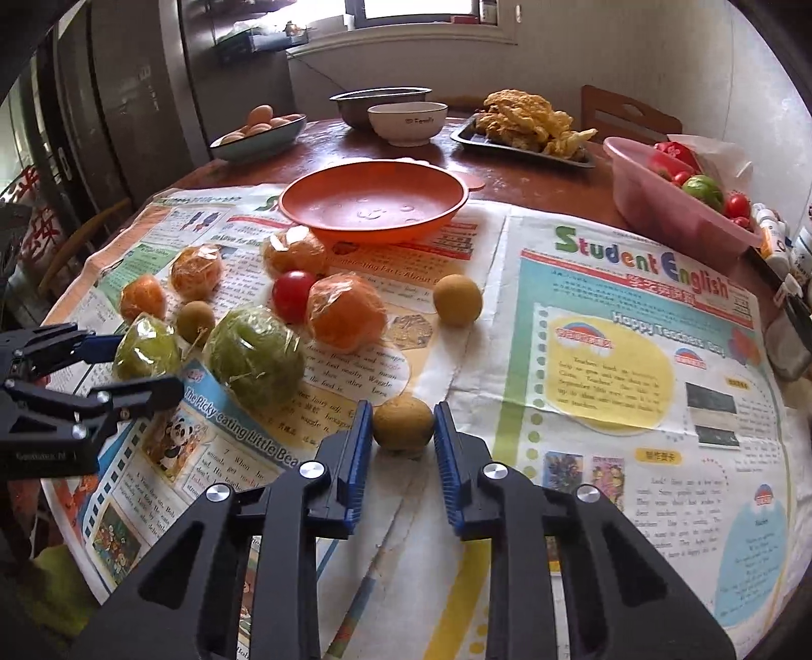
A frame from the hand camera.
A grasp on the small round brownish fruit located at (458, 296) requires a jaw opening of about 25 millimeters.
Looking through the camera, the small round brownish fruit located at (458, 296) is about 152 millimeters away.
